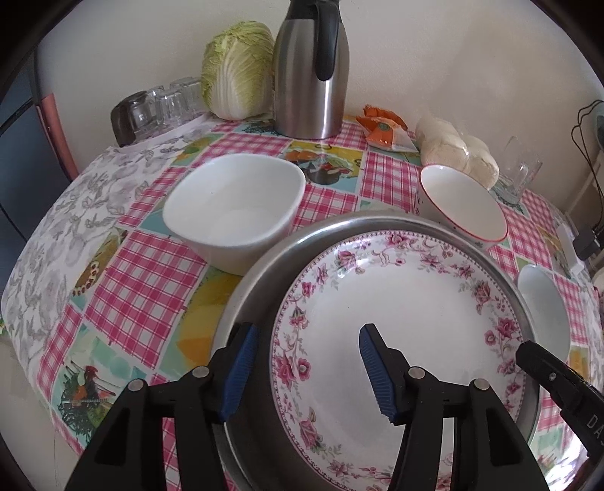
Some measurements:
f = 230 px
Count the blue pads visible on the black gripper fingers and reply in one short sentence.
There are two blue pads visible.
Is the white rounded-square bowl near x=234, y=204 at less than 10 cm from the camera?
No
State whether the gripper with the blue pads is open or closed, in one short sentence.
The gripper is open.
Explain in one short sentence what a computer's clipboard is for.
It temporarily holds copied or cut data so it can be pasted elsewhere.
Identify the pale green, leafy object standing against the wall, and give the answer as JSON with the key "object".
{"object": "napa cabbage"}
